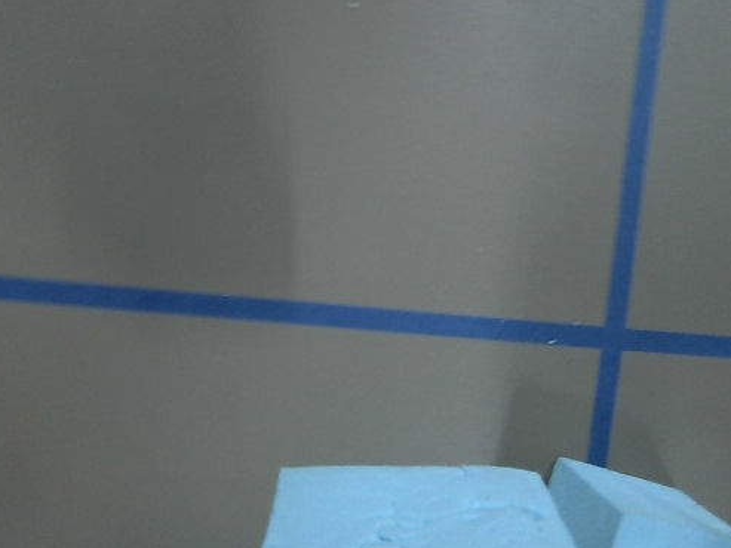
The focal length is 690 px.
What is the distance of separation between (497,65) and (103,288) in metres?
0.190

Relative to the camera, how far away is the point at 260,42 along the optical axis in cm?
28.0

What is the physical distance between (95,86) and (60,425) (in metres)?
0.141

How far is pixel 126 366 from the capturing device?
0.289 meters

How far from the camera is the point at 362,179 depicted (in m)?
0.290

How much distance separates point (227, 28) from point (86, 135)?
0.072 m

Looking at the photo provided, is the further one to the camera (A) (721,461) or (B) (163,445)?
(A) (721,461)

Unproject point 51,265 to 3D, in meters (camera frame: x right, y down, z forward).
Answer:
(-0.129, -0.003, 0.282)

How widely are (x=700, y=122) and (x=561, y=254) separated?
84 mm

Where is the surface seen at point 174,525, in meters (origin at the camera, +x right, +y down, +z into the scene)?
(-0.082, 0.108, 0.298)

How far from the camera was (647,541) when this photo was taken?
25.6cm

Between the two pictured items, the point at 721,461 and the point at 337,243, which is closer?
the point at 337,243

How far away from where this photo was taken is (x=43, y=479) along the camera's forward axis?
29.0 cm

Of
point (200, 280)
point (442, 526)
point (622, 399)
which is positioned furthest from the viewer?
point (622, 399)

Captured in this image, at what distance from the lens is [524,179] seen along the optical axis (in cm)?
29.7

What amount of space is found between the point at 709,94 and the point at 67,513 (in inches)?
13.02

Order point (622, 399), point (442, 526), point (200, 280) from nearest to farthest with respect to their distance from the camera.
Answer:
point (442, 526), point (200, 280), point (622, 399)

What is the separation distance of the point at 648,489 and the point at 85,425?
242 millimetres

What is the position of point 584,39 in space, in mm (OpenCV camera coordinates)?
(94, -100, 293)

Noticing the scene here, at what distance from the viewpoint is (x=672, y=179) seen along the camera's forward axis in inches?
11.94

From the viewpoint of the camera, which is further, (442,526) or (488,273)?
(488,273)

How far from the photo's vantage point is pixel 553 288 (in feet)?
0.996

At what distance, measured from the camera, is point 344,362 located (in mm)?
298
